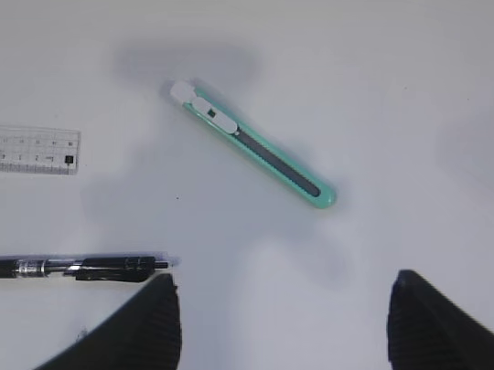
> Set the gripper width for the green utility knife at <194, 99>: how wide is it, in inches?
0.6 in.
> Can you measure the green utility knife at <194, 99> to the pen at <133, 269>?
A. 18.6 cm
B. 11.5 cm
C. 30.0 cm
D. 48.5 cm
B.
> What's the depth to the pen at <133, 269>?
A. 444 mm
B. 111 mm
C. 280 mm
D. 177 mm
C.
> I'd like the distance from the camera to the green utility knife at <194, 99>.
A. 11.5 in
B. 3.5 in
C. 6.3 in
A.
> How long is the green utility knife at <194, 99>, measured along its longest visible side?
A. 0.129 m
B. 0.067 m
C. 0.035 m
A.
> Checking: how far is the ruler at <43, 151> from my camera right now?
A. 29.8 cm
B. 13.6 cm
A.
